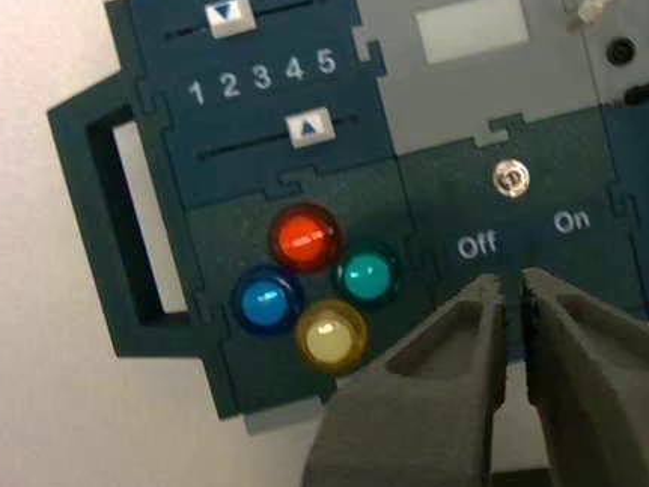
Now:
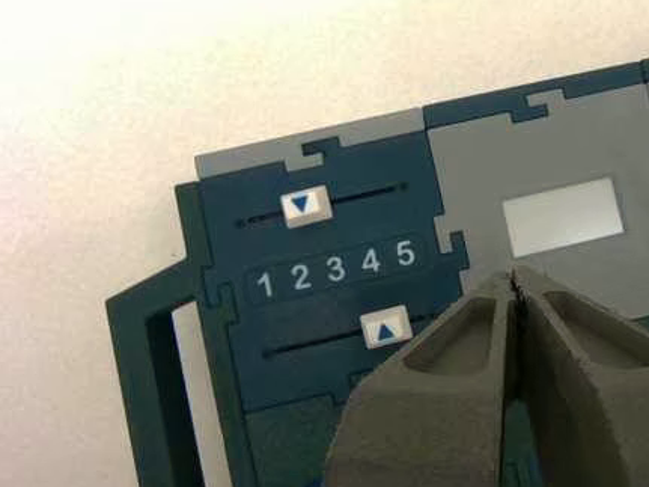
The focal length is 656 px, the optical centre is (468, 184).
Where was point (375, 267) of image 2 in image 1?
[299, 75]
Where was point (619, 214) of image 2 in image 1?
[525, 24]
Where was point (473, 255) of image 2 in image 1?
[390, 64]
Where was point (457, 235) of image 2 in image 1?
[374, 45]
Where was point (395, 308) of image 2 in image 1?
[317, 109]
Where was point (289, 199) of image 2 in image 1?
[213, 8]
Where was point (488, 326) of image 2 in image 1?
on the gripper
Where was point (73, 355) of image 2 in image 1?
[27, 188]
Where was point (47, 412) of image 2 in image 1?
[8, 241]
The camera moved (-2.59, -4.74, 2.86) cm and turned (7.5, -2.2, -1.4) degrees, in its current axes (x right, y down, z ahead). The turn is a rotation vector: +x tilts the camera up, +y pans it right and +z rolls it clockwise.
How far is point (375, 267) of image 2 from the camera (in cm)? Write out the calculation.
Same point in image 1: (299, 75)
Lens distortion: small
Without the rotation = (299, 75) rotated by (-7.5, 2.2, 1.4) degrees = (329, 159)
Disparity in y = 159 - 267 = -108 px
Pixels from centre = 159 - 184 = -25 px
Depth = (focal length * move down - pixels from centre * move ahead) / disparity = (656 * (-4.74) - (-25) * 2.86) / (-108) = (-3109.44 - (-71.5)) / (-108) = -3037.94 / (-108) = 28.1 cm
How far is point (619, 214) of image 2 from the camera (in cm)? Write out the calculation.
Same point in image 1: (525, 24)
Lens distortion: small
Without the rotation = (525, 24) rotated by (-7.5, 2.2, 1.4) degrees = (552, 114)
Disparity in y = 114 - 214 = -100 px
Pixels from centre = 114 - 184 = -70 px
Depth = (focal length * move down - pixels from centre * move ahead) / disparity = (656 * (-4.74) - (-70) * 2.86) / (-100) = (-3109.44 - (-200.2)) / (-100) = -2909.24 / (-100) = 29.1 cm
